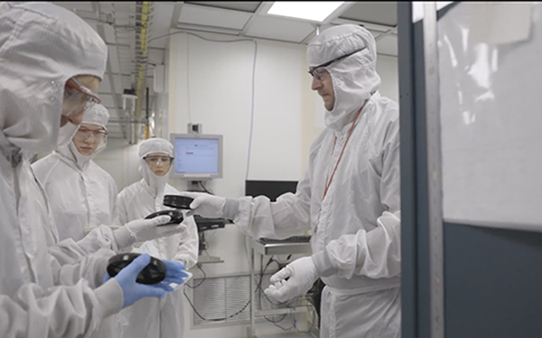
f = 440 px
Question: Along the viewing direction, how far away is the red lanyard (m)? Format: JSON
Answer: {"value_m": 1.39}

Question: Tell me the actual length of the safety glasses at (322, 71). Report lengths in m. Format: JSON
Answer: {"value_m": 0.20}

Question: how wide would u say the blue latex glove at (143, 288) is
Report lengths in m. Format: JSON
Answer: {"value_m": 0.09}

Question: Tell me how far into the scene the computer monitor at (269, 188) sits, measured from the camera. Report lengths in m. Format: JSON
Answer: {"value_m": 2.73}

